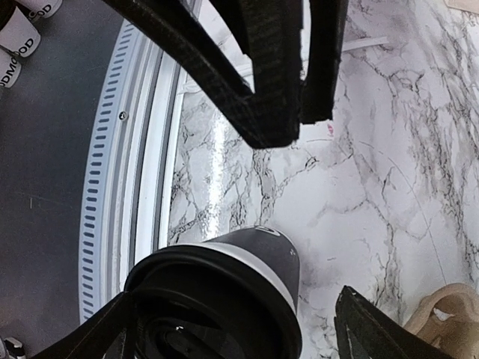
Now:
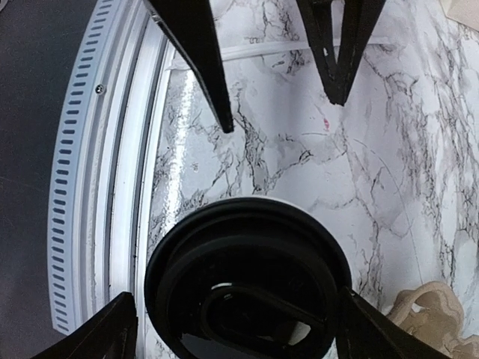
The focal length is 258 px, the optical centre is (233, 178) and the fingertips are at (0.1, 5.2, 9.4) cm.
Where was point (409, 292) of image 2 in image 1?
[428, 298]
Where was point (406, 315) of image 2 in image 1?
[424, 322]
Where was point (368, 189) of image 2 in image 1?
[379, 191]
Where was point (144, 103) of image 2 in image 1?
[161, 125]
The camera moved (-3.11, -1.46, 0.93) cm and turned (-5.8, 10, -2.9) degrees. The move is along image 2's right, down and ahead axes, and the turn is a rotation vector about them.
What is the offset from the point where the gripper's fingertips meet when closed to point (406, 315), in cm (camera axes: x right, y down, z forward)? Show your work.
Match in image 1: (424, 322)
Lens distortion: noticeable, but triangulation still works here
Corrected for the turn = (424, 322) rotated by (5.8, -10, 2.9) degrees = (349, 285)
Parallax in x = 349 - 406 = -57 px
Pixels from centre = 349 - 233 = 116 px
Depth = (focal length * move right - pixels from centre * move ahead) / parallax = (258 * (-3.11) - 116 * 0.93) / (-57) = (-802.38 - 107.88) / (-57) = -910.26 / (-57) = 16.0 cm
Right of the camera: about 14.4 cm
Down from the camera: about 11.5 cm
From the fingertips = (right, down, depth) - fingertips = (14.4, 11.5, 16.0) - (0.1, 5.2, 9.4) = (14.3, 6.3, 6.6) cm
Would the fingertips close on that exact spot? no
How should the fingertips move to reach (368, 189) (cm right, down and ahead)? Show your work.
Match in image 1: (379, 191)
Lens distortion: noticeable, but triangulation still works here
Corrected for the turn = (379, 191) rotated by (5.8, -10, 2.9) degrees = (324, 171)
Parallax in x = 324 - 368 = -44 px
Pixels from centre = 324 - 233 = 91 px
Depth = (focal length * move right - pixels from centre * move ahead) / parallax = (258 * (-3.11) - 91 * 0.93) / (-44) = (-802.38 - 84.63) / (-44) = -887.01 / (-44) = 20.2 cm
Right of the camera: about 11.7 cm
Down from the camera: about 1.0 cm
From the fingertips = (right, down, depth) - fingertips = (11.7, 1.0, 20.2) - (0.1, 5.2, 9.4) = (11.6, -4.2, 10.8) cm
Would the fingertips close on that exact spot? no
